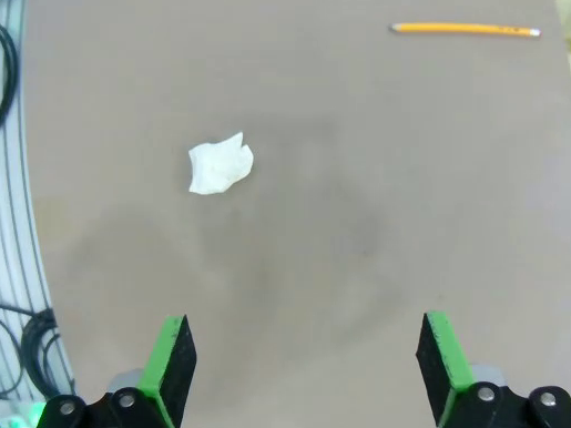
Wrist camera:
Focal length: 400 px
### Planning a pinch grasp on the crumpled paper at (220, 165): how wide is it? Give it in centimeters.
To grasp the crumpled paper at (220, 165), the gripper must open about 5.5 centimeters.

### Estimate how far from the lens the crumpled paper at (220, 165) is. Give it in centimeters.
The estimated depth of the crumpled paper at (220, 165) from the camera is 32.2 centimeters.

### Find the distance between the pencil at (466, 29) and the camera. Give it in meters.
From the viewpoint of this photo, the pencil at (466, 29) is 0.359 meters away.

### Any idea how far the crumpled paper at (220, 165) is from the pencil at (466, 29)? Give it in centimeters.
Measured point to point, the crumpled paper at (220, 165) and the pencil at (466, 29) are 27.5 centimeters apart.

